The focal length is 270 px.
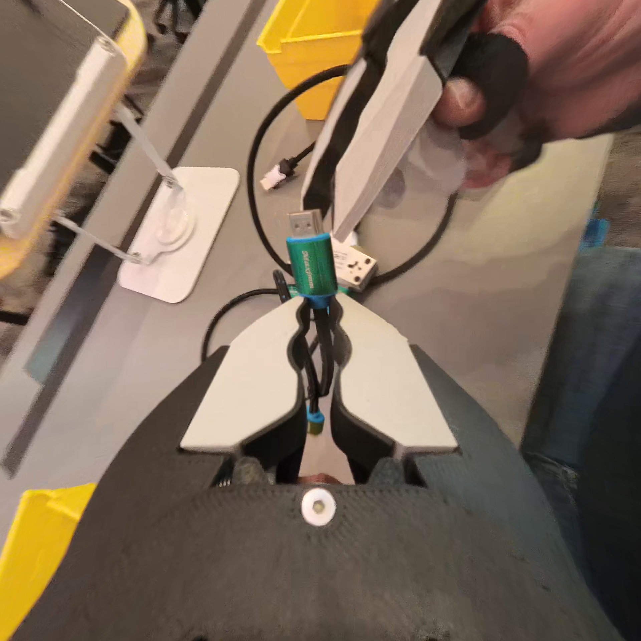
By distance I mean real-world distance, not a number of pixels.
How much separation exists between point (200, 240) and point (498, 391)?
0.41 m

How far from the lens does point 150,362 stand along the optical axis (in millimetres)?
371

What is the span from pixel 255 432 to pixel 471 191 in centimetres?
31.9

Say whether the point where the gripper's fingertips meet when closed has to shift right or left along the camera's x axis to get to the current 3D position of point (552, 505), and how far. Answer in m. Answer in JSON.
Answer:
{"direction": "right", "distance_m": 0.184}

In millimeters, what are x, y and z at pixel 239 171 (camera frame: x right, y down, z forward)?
(-125, -230, 414)

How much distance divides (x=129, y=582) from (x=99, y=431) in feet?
1.46

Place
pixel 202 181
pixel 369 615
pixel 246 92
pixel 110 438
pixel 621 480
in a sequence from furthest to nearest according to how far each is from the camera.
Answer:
1. pixel 246 92
2. pixel 202 181
3. pixel 110 438
4. pixel 621 480
5. pixel 369 615

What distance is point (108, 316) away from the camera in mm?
430

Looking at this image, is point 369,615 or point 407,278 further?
point 407,278

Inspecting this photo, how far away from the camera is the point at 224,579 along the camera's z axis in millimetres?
41

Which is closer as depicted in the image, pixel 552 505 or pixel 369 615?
pixel 369 615

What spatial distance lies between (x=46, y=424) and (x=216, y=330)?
1.070 feet

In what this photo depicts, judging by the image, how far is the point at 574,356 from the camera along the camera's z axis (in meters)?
0.24

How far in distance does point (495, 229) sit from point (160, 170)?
457 mm

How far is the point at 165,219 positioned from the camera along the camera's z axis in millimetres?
427

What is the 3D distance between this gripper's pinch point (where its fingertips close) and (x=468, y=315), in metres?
0.17

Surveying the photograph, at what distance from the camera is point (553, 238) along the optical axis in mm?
242

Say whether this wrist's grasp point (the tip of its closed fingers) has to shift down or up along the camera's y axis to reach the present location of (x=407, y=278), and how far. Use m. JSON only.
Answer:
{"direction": "up", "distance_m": 0.033}

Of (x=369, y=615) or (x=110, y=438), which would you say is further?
(x=110, y=438)

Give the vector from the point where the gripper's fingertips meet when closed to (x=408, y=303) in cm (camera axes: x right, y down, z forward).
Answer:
(8.9, -0.7, 12.8)

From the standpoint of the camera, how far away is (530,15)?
4.11 inches

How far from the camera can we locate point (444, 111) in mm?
107

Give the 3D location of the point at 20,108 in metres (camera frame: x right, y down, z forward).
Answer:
(-0.273, -0.193, 0.245)

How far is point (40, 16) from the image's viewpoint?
25.2 cm

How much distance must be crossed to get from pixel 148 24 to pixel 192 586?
3946mm

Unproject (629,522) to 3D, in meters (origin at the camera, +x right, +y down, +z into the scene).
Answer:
(0.197, 0.129, 0.171)

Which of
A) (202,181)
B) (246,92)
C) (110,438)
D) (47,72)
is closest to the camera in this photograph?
(47,72)
